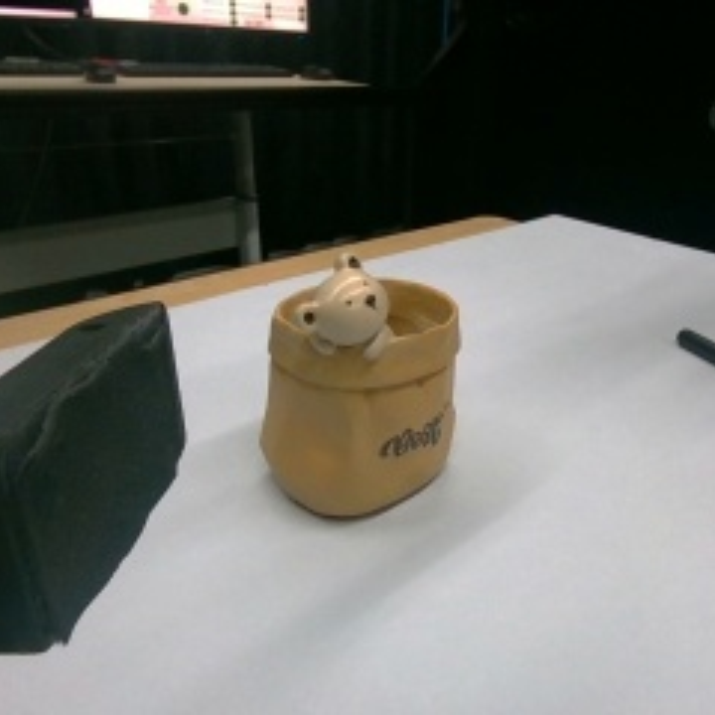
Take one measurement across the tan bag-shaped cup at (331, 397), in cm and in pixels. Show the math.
Physical span ≈ 7.4 cm
Endpoints: (268, 395), (449, 402)
Apparent span = √((449 - 268)² + (402 - 395)²) = 181 px
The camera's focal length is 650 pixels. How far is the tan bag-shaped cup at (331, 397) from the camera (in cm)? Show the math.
Depth = focal length × physical span / apparent span = 650 × 7.4 / 181 = 26.6 cm
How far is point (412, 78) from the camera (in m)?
2.688
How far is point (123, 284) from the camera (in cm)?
215.0
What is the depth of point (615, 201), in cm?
125.7
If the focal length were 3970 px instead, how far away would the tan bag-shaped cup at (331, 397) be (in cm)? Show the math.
Depth = focal length × physical span / apparent span = 3970 × 7.4 / 181 = 162.3 cm
